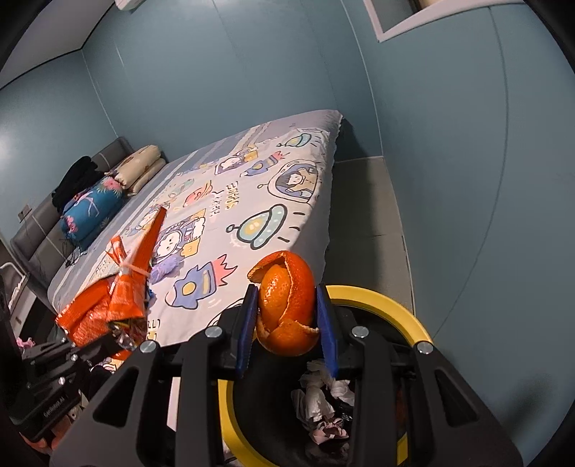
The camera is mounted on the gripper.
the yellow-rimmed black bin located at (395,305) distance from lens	23.7 centimeters
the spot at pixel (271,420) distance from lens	27.0 centimeters
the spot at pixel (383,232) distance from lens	103.0 centimeters
